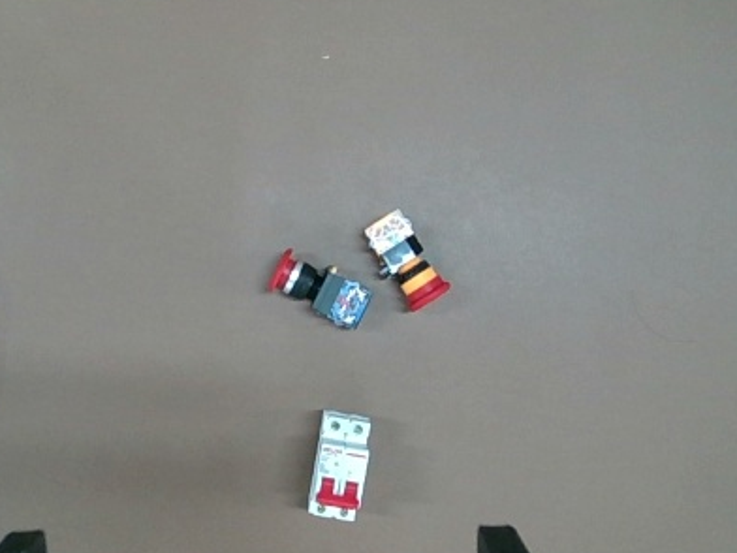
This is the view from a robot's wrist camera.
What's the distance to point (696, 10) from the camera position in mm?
623 millimeters
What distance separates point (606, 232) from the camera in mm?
615 millimeters
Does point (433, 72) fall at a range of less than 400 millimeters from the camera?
no
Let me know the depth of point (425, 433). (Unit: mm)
602 millimeters
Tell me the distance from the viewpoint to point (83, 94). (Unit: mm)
584 millimeters
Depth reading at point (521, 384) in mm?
608 millimeters
